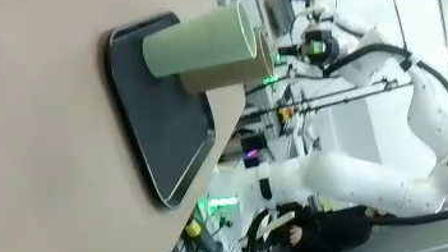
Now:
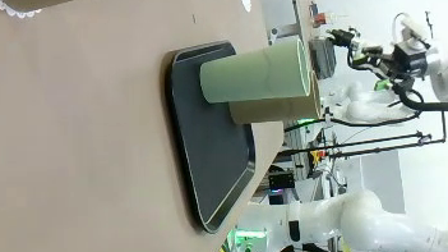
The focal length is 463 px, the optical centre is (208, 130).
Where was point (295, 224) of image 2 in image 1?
[266, 185]
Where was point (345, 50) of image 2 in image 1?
[302, 4]
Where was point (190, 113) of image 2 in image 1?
[136, 91]
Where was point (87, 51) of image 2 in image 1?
[14, 45]
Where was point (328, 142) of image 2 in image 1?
[296, 98]
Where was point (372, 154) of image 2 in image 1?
[341, 105]
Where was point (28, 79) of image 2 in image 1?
out of view
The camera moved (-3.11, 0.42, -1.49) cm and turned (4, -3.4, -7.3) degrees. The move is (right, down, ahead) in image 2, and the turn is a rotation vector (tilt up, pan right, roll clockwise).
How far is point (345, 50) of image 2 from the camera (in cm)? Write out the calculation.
In image 1: (302, 4)
Lens distortion: too large to triangulate
Depth by eye ≈ 301.4 cm
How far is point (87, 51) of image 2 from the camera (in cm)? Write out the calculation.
In image 1: (14, 45)
Lens distortion: too large to triangulate
Depth by eye ≈ 43.4 cm
